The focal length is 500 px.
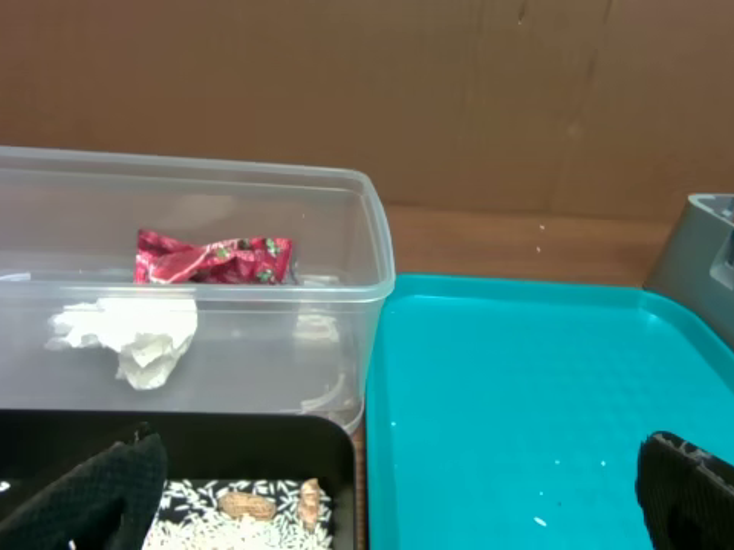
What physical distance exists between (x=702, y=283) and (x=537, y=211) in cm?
23.6

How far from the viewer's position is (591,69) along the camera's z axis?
0.545 m

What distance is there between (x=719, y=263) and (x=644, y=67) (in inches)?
10.28

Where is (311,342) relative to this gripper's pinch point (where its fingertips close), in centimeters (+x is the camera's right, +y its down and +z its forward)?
(-3.5, 0.2, 17.5)

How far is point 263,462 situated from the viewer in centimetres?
26.3

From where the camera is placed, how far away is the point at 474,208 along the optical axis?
2.057 feet

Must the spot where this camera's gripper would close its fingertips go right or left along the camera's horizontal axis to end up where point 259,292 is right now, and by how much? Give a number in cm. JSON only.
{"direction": "left", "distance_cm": 5.8}

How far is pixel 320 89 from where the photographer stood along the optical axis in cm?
54.6

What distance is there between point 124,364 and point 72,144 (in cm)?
41.3

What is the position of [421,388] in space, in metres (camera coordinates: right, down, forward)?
(0.038, 0.079, 0.342)

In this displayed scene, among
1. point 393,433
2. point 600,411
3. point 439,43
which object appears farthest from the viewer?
point 439,43

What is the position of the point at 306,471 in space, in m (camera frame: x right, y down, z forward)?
(-0.032, 0.104, 0.266)

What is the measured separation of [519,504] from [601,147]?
0.477 metres

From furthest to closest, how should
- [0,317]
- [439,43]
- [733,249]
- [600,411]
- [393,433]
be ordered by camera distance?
1. [439,43]
2. [733,249]
3. [600,411]
4. [393,433]
5. [0,317]

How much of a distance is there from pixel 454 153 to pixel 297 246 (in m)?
0.264

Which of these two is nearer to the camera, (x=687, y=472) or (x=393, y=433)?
(x=687, y=472)

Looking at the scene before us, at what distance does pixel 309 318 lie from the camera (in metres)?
0.260

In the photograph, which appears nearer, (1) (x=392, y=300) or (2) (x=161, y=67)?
(1) (x=392, y=300)

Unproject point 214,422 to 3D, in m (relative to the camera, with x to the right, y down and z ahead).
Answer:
(-0.075, 0.073, 0.251)

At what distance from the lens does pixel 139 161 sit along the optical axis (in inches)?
15.47

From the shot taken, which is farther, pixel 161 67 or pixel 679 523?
pixel 161 67

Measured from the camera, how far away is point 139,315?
9.79 inches

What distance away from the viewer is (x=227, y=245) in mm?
374

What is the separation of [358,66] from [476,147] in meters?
0.165

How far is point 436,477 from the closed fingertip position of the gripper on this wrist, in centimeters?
20.6

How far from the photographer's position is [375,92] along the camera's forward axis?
55.0 centimetres

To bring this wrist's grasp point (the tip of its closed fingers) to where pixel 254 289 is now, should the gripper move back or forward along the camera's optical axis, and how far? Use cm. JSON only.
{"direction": "forward", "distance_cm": 15.0}
